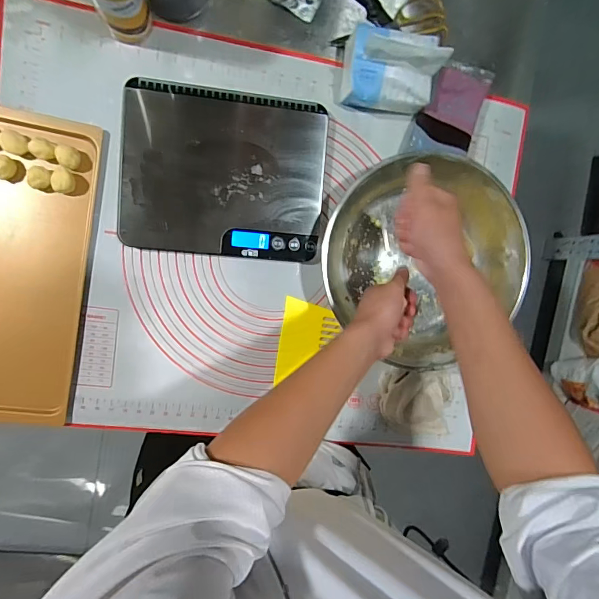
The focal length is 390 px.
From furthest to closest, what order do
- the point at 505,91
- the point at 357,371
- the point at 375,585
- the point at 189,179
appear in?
the point at 505,91 > the point at 189,179 > the point at 357,371 > the point at 375,585

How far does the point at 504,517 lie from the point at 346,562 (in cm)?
15.3

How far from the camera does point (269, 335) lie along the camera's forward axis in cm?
61.7

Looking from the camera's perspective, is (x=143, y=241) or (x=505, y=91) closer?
(x=143, y=241)

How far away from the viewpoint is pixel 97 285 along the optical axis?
1.898ft

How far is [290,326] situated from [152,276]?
0.731 feet

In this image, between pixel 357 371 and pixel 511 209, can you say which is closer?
pixel 357 371

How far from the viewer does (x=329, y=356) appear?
39.5 cm

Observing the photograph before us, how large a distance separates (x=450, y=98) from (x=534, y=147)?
151.1 cm

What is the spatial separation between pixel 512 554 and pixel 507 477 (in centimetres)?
6.6

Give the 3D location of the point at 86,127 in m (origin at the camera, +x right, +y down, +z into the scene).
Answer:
(-0.300, -0.241, 0.553)

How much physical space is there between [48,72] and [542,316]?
65.59 inches

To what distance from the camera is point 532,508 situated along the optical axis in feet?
1.04

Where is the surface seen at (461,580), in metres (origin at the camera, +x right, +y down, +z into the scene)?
(0.127, 0.221, 0.310)

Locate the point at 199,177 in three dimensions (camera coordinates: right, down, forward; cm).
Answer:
(-14.3, -17.4, 56.4)

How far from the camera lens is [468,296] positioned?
0.40 m

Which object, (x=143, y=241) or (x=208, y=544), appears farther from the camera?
(x=143, y=241)

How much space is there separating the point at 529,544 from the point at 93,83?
732 millimetres

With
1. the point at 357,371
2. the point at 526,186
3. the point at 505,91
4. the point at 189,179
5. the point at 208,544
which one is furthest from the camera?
the point at 526,186

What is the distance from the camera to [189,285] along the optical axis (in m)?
0.60

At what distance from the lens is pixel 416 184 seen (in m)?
0.44

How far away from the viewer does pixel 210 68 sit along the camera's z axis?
0.58 m

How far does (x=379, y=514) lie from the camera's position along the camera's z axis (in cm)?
47.3
